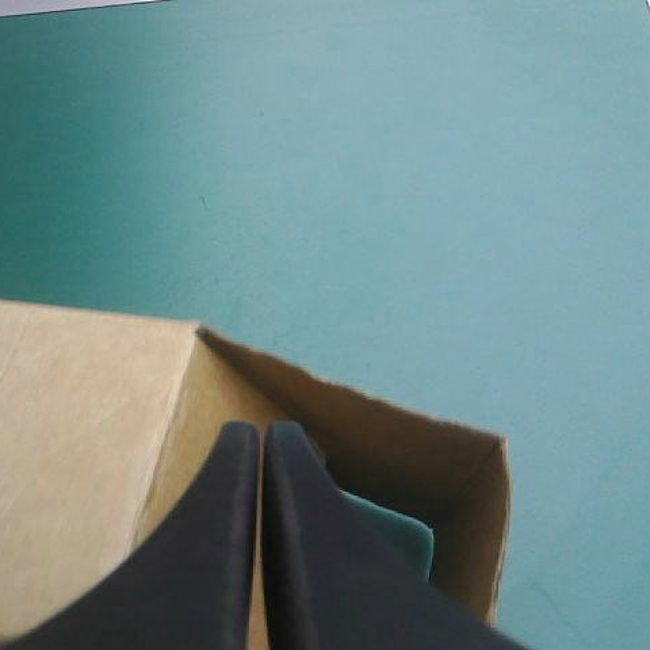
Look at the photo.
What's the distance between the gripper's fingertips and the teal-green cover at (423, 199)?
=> 37.7 cm
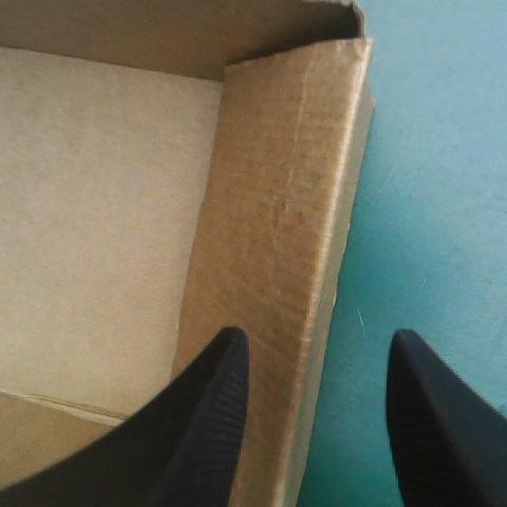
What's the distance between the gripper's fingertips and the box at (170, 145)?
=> 17.2 cm
